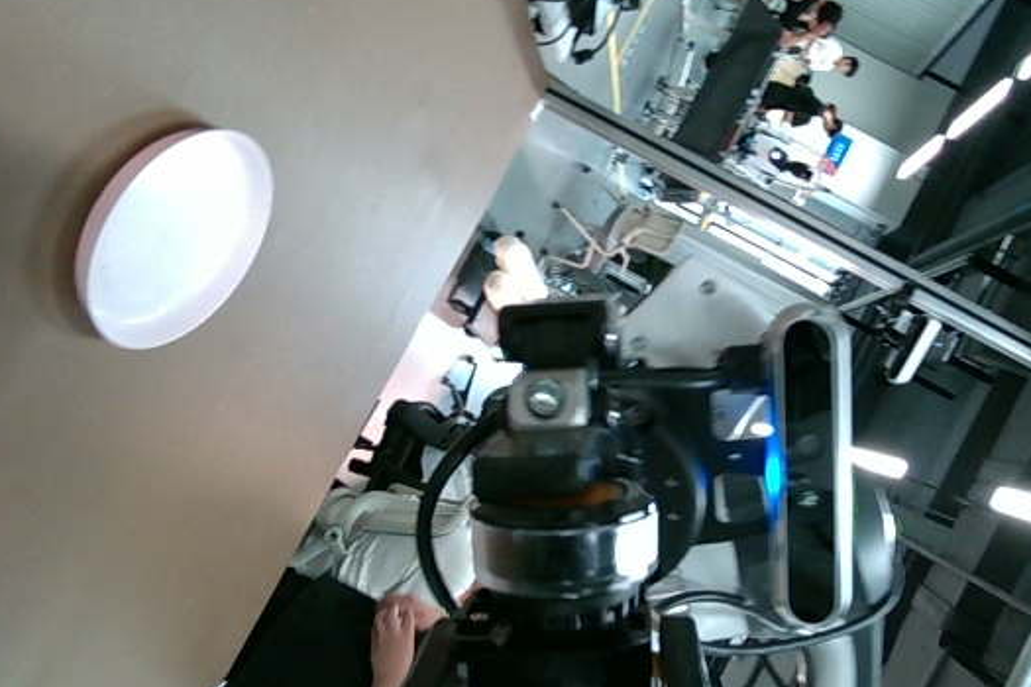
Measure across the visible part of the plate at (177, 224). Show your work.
Actual size ≈ 18.1 cm
Opposite edges: (104, 336), (240, 134)
Size in the image = √((240 − 104)² + (336 − 134)²) = 244 px
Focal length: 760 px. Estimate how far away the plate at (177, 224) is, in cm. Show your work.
Depth = focal length × actual size ÷ size in the image = 760 × 18.1 ÷ 244 = 56.4 cm
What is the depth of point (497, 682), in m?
0.134
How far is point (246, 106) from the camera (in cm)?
59.8
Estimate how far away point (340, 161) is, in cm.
77.7
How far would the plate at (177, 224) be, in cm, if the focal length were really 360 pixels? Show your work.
Depth = focal length × actual size ÷ size in the image = 360 × 18.1 ÷ 244 = 26.7 cm
